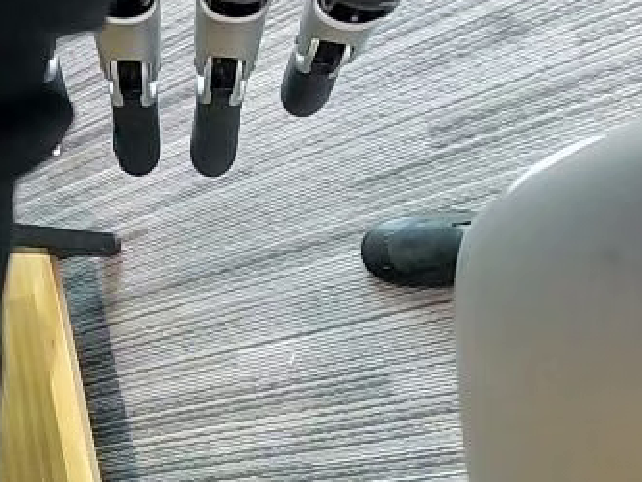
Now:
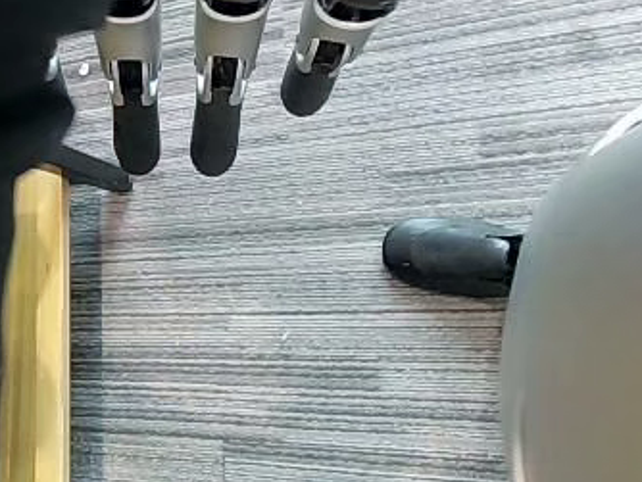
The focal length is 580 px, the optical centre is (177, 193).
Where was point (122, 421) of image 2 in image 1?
[157, 477]
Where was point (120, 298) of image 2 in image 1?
[131, 356]
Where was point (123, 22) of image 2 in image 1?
on the gripper
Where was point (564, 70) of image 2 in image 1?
[489, 51]
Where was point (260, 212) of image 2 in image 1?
[242, 245]
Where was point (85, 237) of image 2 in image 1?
[87, 305]
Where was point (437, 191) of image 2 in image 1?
[400, 190]
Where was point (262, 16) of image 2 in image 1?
on the gripper
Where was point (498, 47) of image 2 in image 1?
[424, 43]
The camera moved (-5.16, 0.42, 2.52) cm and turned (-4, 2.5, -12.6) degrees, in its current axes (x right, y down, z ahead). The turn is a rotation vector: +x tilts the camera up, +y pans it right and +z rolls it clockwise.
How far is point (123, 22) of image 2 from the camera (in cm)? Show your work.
In image 1: it moves with the camera, so can't triangulate
Estimated depth ≈ 11.5 cm
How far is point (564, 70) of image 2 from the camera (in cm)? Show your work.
In image 1: (489, 51)
Lens distortion: small
Without the rotation = (489, 51) rotated by (4, -2.5, 12.6) degrees = (489, 80)
Shift in x = 489 - 564 = -75 px
Pixels from centre = 489 - 177 = 312 px
Depth = (focal length · move right - pixels from centre · move ahead) / shift = (580 · (-5.16) - 312 · 2.52) / (-75) = (-2992.8 - 786.24) / (-75) = -3779.04 / (-75) = 50.4 cm
